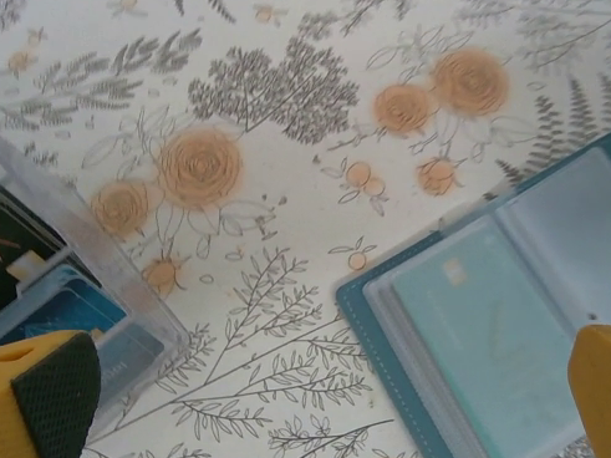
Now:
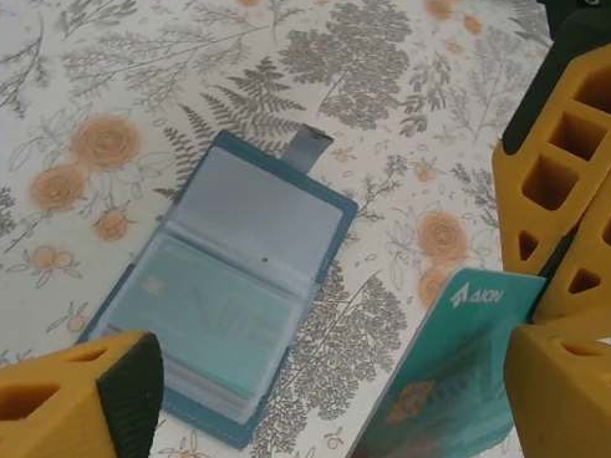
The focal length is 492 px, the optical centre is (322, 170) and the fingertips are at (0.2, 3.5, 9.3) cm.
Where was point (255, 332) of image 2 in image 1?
[542, 398]
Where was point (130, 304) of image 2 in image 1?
[421, 277]
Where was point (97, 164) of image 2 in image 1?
[450, 103]
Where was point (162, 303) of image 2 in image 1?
[454, 296]
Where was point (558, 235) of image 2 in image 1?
out of view
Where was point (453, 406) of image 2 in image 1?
out of view
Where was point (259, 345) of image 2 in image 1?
[539, 416]
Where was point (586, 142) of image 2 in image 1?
out of view
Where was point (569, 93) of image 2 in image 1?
out of view
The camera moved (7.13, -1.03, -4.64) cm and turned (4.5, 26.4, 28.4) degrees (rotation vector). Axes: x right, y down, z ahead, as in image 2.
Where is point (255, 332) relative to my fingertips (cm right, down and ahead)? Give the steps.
Same point in image 1: (542, 398)
Lens distortion: small
With the camera's turn undone = (542, 398) rotated by (-4.5, -26.4, -28.4) degrees = (394, 344)
Disparity in x = 394 - 255 = 139 px
Pixels from centre = 394 - 322 = 72 px
Depth = (focal length · move right - pixels from centre · move ahead) / disparity = (492 · 7.13 - 72 · (-4.64)) / 139 = (3507.96 - (-334.08)) / 139 = 3842.04 / 139 = 27.6 cm
Right of the camera = (x - centre x) · depth / focal length = (255 - 322) · 27.6 / 492 = -3.8 cm
Down from the camera = (y - centre y) · depth / focal length = (332 - 170) · 27.6 / 492 = 9.1 cm
Offset = (right, down, depth) - fingertips = (-3.8, 9.1, 27.6) - (0.2, 3.5, 9.3) = (-4.0, 5.6, 18.3) cm
Is that point where the fingertips would close? no
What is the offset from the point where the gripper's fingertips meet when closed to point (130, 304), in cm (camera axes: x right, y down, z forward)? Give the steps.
Same point in image 1: (421, 277)
Lens distortion: small
With the camera's turn undone = (421, 277) rotated by (-4.5, -26.4, -28.4) degrees = (249, 311)
Disparity in x = 249 - 130 = 119 px
Pixels from centre = 249 - 322 = -73 px
Depth = (focal length · move right - pixels from centre · move ahead) / disparity = (492 · 7.13 - (-73) · (-4.64)) / 119 = (3507.96 - 338.72) / 119 = 3169.24 / 119 = 26.6 cm
Right of the camera = (x - centre x) · depth / focal length = (130 - 322) · 26.6 / 492 = -10.4 cm
Down from the camera = (y - centre y) · depth / focal length = (304 - 170) · 26.6 / 492 = 7.2 cm
Offset = (right, down, depth) - fingertips = (-10.4, 7.2, 26.6) - (0.2, 3.5, 9.3) = (-10.6, 3.7, 17.3) cm
Is that point where the fingertips would close? no
